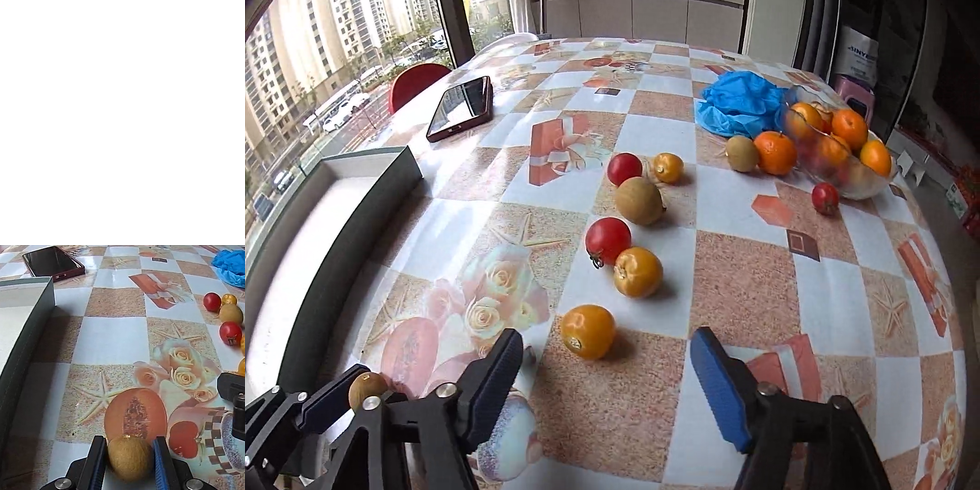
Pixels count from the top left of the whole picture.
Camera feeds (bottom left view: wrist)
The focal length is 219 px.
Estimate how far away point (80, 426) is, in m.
0.14
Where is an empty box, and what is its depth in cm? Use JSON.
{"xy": [14, 364], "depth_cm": 13.1}
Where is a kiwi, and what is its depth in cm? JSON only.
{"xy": [129, 457], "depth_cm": 10.3}
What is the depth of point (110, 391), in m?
0.15
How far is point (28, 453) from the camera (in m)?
0.12
